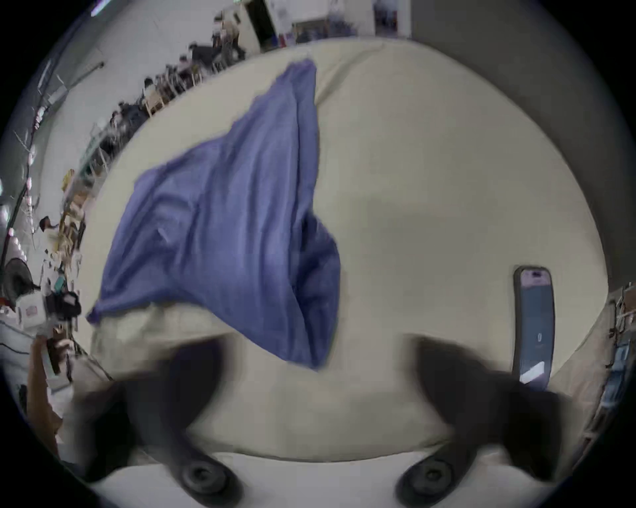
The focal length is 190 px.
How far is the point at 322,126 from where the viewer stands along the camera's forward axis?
0.796 feet

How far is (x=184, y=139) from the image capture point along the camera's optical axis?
13.53 inches

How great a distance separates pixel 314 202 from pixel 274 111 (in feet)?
0.739

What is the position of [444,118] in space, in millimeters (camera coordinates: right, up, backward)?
(216, 232, -218)

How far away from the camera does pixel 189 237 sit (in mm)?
221

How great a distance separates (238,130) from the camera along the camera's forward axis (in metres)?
0.271

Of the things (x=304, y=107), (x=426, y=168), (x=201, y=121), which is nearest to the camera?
(x=426, y=168)

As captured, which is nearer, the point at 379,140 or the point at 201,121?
the point at 379,140

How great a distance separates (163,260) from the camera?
0.699 feet

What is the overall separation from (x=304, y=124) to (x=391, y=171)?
15.7 centimetres

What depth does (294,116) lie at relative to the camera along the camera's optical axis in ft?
0.828

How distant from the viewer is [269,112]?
27.6cm

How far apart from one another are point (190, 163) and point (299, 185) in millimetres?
249

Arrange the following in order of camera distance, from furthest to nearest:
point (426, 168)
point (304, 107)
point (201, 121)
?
point (201, 121) → point (304, 107) → point (426, 168)

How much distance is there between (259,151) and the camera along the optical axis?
0.241 m

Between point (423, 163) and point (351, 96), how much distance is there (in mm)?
207

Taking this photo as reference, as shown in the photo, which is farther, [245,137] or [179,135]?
[179,135]

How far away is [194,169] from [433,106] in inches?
17.85

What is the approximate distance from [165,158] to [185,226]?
0.303 meters

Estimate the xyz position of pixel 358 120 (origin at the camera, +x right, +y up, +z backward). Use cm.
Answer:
(6.2, 20.5, -23.6)

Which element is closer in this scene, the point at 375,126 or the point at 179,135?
the point at 375,126

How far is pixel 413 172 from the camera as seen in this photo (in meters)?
0.191

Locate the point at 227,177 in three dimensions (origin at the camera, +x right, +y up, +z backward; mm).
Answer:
(-133, 113, -242)
